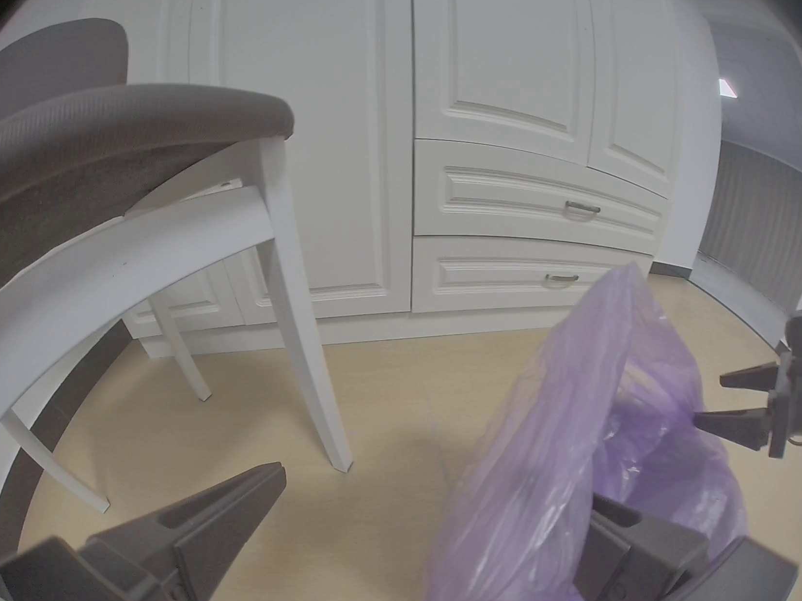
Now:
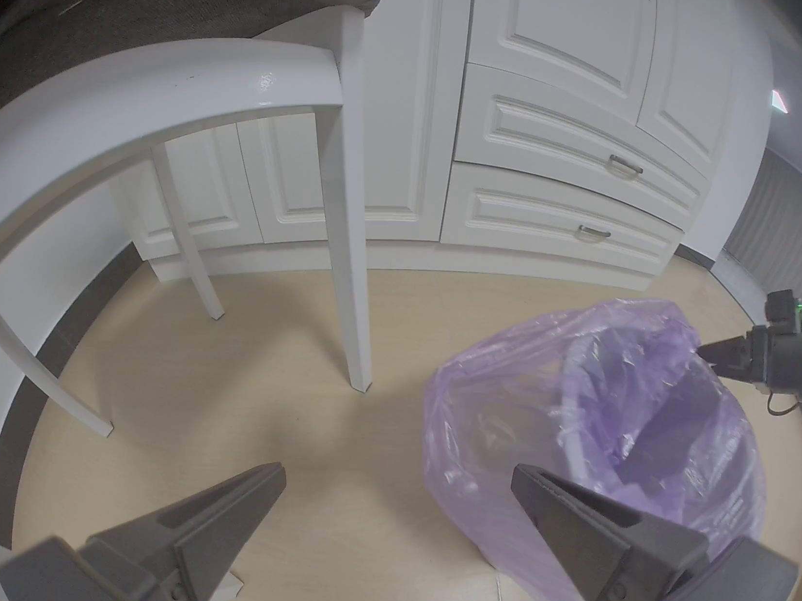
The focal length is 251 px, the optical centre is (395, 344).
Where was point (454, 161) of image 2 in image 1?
[414, 235]
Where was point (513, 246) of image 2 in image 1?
[484, 306]
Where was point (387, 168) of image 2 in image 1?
[353, 249]
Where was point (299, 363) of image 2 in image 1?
[282, 445]
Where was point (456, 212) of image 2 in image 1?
[424, 283]
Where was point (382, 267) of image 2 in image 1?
[362, 340]
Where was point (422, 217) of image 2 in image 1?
[391, 291]
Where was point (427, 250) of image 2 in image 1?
[401, 320]
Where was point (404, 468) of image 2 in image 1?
[389, 545]
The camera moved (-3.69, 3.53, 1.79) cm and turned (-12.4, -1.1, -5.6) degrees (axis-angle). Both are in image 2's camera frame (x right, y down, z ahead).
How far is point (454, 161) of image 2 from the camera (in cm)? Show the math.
Same point in image 1: (414, 235)
Lens distortion: too large to triangulate
Estimated depth ≈ 40.3 cm
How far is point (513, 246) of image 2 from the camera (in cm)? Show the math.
Same point in image 1: (484, 306)
Lens distortion: too large to triangulate
Estimated depth ≈ 54.7 cm
